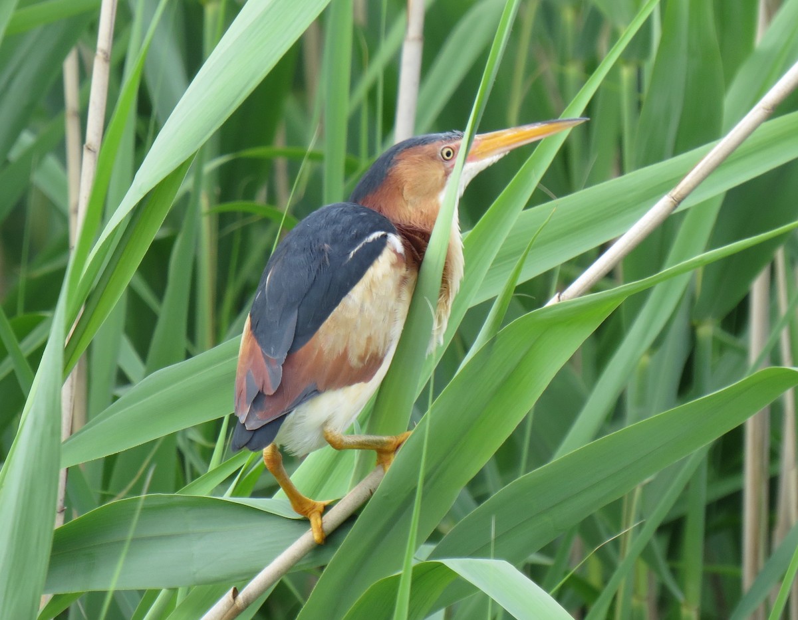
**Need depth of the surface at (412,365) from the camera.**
About 20.7 inches.

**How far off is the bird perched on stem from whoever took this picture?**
About 22.8 inches.

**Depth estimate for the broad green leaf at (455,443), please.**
About 19.9 inches.

